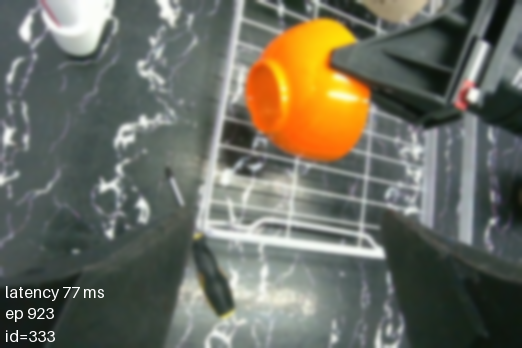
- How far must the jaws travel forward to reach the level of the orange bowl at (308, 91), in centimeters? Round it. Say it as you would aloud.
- ten centimetres
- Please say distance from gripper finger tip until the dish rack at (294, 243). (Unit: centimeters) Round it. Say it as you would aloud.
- twenty-one centimetres
